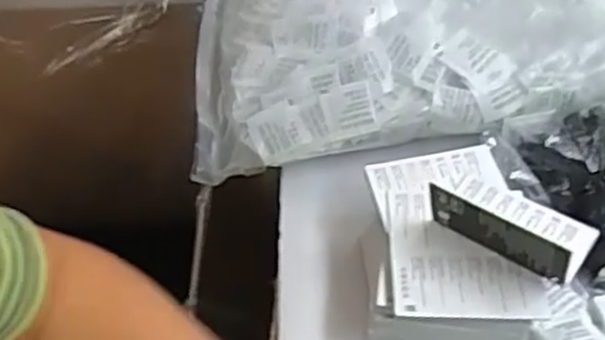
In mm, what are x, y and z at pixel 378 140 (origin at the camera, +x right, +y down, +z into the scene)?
(59, -24, 584)

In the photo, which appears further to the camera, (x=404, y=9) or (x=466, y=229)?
(x=404, y=9)

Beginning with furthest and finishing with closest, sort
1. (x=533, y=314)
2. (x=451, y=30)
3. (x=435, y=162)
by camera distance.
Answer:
(x=451, y=30)
(x=435, y=162)
(x=533, y=314)

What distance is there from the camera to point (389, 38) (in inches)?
23.31

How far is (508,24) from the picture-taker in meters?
0.60

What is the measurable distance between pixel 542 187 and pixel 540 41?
0.12 metres

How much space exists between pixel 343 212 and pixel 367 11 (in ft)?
0.54

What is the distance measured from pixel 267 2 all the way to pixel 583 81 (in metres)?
0.27

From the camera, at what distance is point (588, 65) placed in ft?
1.91

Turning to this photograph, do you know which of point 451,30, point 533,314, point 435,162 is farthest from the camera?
point 451,30

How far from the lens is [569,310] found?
50.9 centimetres

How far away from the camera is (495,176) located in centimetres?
52.9

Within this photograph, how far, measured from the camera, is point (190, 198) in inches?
53.15

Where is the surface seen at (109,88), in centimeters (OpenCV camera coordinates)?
(-31.9, -13.5, 119.7)

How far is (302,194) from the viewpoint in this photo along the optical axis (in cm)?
57.9

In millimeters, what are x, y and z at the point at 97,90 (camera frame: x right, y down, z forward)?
(-340, -133, 1203)

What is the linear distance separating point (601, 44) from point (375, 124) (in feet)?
0.62

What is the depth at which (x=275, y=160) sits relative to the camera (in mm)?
586

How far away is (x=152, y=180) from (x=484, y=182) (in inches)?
35.39

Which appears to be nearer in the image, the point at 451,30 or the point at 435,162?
the point at 435,162

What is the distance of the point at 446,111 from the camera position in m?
0.58

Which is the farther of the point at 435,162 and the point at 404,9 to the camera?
the point at 404,9

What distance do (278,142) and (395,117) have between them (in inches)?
3.64
